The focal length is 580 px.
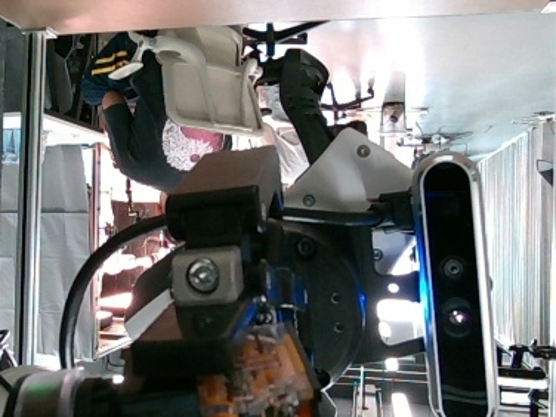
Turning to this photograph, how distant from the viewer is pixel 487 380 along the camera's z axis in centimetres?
20.8

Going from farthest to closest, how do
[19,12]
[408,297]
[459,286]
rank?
[19,12] → [408,297] → [459,286]

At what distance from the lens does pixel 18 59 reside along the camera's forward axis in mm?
1396

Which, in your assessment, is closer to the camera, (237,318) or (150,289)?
(237,318)

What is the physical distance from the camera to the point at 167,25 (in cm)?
132.6

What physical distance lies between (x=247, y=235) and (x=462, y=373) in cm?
11.6

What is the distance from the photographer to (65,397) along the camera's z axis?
0.381ft

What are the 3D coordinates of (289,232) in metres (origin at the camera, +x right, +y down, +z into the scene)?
(0.004, 0.011, 0.255)

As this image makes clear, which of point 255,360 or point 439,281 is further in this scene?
point 439,281

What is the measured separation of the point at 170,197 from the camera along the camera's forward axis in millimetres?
140

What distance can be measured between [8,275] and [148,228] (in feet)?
4.41

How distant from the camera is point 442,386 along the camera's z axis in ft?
0.70

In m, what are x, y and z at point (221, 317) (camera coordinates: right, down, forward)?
(-0.013, 0.024, 0.125)

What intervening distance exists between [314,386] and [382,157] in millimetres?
157

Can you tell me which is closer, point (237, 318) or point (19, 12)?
point (237, 318)

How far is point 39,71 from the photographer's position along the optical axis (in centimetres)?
137.9

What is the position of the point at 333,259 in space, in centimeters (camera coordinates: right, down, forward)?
(2.4, 2.3, 25.7)

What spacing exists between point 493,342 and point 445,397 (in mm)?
26

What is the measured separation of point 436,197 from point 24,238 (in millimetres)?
1354

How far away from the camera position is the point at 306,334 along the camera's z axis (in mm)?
257

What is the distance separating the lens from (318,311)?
271 mm

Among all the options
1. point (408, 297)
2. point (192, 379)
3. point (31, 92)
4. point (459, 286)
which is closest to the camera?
point (192, 379)

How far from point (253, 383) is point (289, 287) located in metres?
0.04
